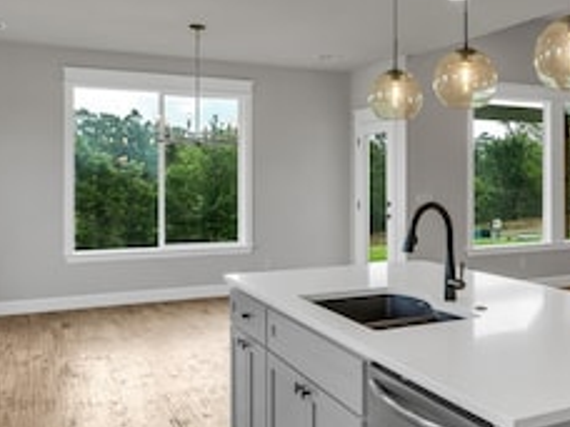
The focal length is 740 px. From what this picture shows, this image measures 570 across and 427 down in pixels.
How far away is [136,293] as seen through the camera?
324 inches

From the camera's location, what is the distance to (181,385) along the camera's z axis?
5.11 meters

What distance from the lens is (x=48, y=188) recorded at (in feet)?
25.9

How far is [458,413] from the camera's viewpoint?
1.72m

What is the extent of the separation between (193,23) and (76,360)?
2.82 m

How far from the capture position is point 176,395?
489 centimetres

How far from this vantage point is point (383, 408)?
206 centimetres

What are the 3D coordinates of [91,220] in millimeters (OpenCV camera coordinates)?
(-1865, 61, 8155)

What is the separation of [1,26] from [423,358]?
5976 millimetres

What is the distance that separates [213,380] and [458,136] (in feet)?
13.5

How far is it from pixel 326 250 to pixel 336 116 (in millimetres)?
1606

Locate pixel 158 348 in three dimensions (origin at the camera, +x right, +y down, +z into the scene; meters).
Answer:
(-0.92, 1.05, 6.19)

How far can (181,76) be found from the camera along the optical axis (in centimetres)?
823

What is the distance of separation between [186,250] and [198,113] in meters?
1.49

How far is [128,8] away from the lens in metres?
6.04

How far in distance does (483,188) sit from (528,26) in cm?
199

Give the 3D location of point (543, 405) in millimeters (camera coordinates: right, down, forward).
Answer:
(548, 408, 1499)

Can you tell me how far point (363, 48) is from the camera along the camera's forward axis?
7.30 meters
